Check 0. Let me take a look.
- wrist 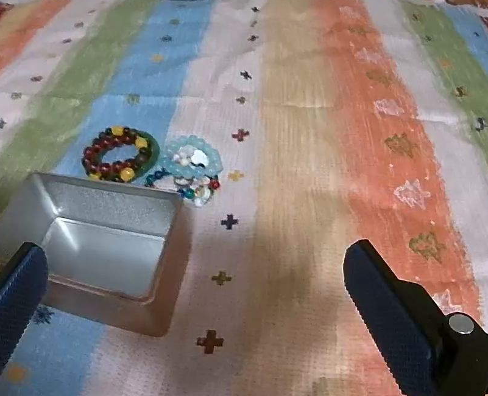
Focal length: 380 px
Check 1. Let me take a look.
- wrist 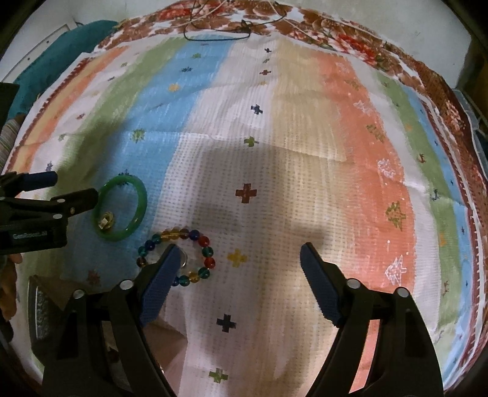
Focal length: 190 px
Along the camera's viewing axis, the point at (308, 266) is 10.0 centimeters out.
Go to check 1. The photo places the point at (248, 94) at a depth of 22.9 centimeters.
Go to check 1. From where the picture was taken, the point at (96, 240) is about 15.0 centimeters away.
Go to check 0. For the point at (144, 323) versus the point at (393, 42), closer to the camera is the point at (144, 323).
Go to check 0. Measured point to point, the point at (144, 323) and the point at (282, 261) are 12.5 centimeters apart.
